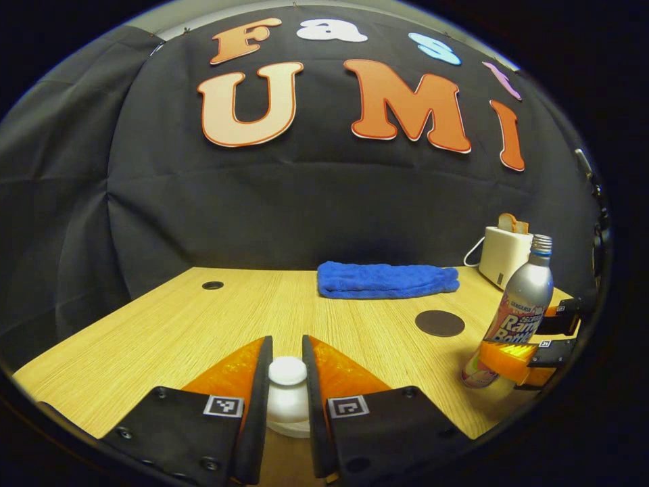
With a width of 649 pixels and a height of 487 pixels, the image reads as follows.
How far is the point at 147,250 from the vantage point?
51.6cm

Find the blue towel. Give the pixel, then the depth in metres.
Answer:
(387, 279), 0.484 metres

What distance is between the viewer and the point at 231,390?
0.068 m

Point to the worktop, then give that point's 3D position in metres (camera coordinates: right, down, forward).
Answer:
[174,325], at (-0.251, 0.162, 0.281)

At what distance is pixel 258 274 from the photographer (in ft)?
1.957

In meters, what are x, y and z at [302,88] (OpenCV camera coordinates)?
(-0.031, -0.479, 0.444)

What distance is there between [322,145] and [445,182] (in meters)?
0.361

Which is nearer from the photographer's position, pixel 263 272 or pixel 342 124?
pixel 342 124

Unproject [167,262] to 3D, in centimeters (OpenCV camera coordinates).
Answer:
(-49.6, 6.9, 55.5)

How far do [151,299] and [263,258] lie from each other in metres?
0.344

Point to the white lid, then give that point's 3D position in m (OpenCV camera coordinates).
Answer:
[287,370], at (-0.016, 0.078, 0.096)

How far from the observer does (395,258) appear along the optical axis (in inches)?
24.21

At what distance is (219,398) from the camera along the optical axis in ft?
0.183

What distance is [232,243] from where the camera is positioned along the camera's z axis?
23.26 inches

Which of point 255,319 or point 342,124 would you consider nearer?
point 255,319

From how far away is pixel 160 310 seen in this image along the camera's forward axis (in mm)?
314

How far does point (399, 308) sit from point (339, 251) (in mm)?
268

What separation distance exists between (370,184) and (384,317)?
36.8 cm

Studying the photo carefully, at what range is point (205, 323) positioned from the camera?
309 millimetres

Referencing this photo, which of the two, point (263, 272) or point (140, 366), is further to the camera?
point (263, 272)
